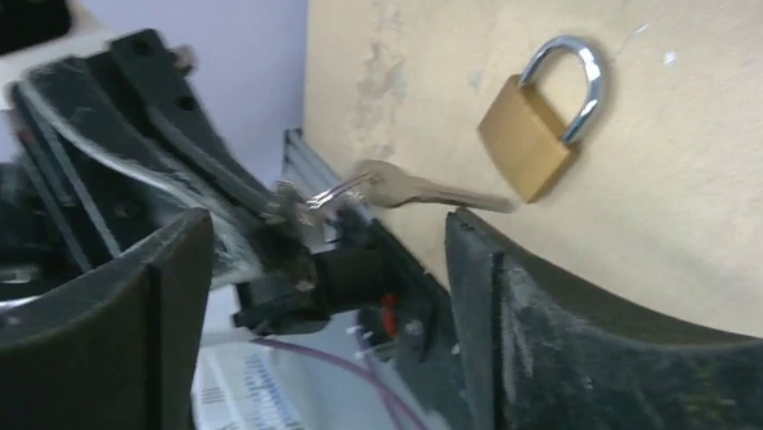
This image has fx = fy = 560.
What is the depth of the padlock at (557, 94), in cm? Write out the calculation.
Real size ≈ 9.5 cm
Endpoints: (503, 174), (590, 47)
Apparent size = sqrt((590 - 503)^2 + (174 - 47)^2) = 154 px
Distance from the camera = focal length * real size / apparent size = 560 * 9.5 / 154 = 34.5 cm
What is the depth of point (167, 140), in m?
0.198
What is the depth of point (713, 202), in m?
0.257
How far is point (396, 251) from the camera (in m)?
0.530
